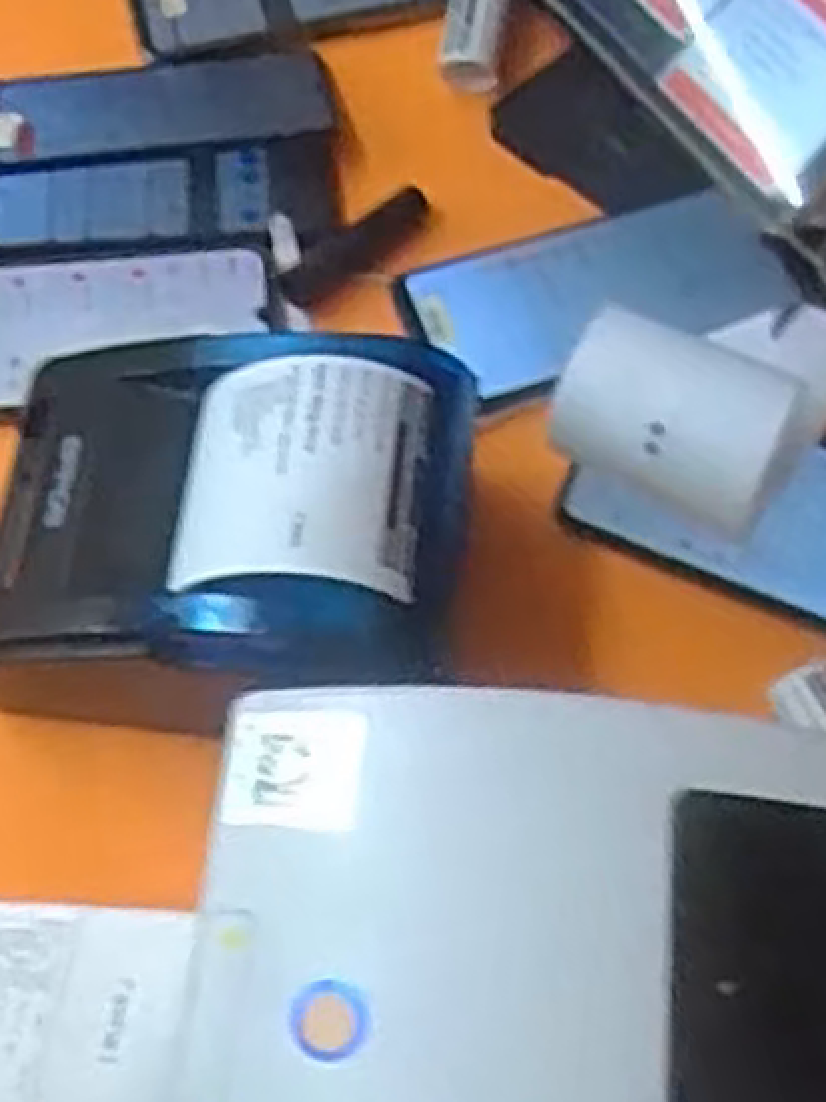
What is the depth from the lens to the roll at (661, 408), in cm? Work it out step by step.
Edges: (565, 364), (788, 466)
Real size across the line of sight ≈ 9.3 cm
Size in pixels = √((788 - 565)² + (466 - 364)²) = 245 px
Focal length ≈ 1460 px
Depth = focal length · real size / size in pixels = 1460 · 9.3 / 245 = 55.4 cm
